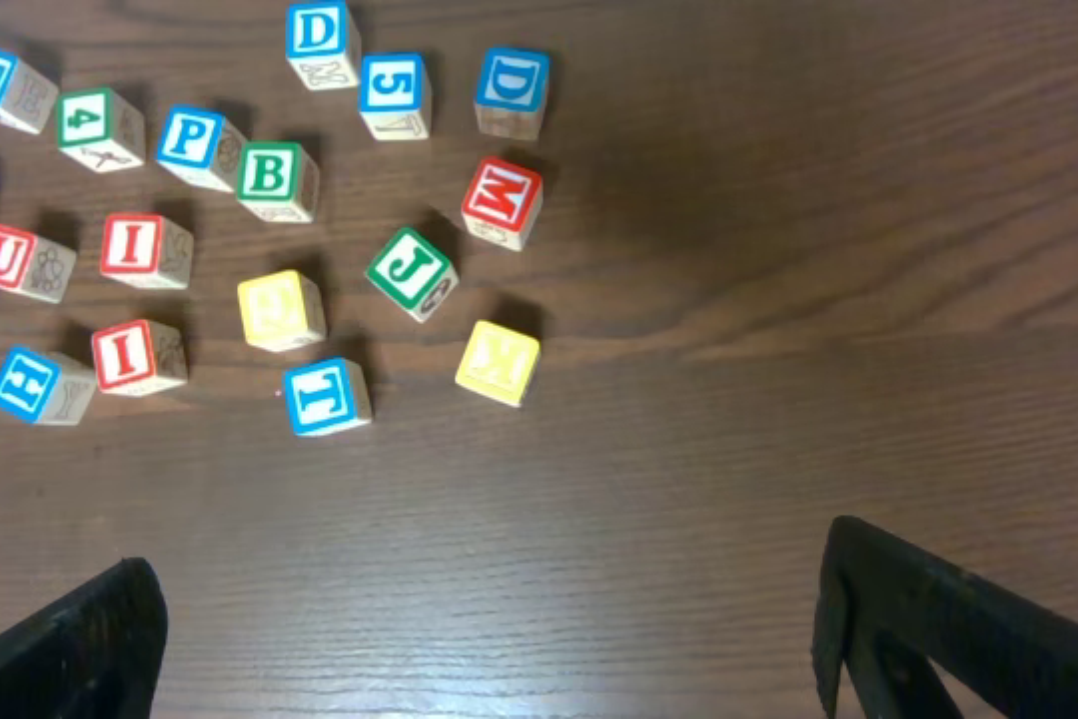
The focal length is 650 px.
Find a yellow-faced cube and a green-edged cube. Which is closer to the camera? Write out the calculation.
Yellow-faced cube: pixel (502, 356), depth ≈ 28.8 cm
Green-edged cube: pixel (98, 118), depth ≈ 32.8 cm
Compare the depths: 28.8 < 32.8
Answer: yellow-faced cube
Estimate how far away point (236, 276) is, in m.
0.34
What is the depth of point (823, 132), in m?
0.31
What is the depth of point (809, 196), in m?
0.31
